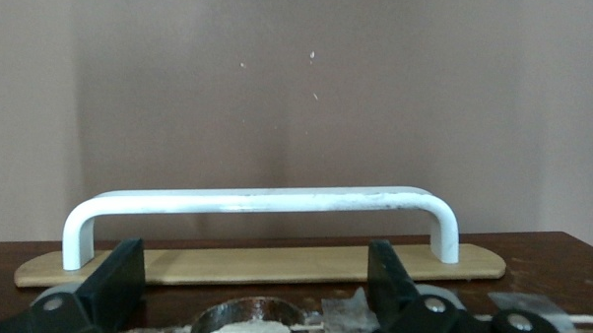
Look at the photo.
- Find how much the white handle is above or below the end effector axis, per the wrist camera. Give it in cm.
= up 2.8
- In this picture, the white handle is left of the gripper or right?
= right
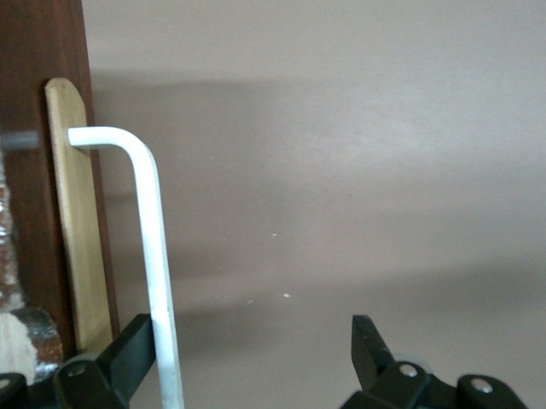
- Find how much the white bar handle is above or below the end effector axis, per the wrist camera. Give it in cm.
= up 9.4
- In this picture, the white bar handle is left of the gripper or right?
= left
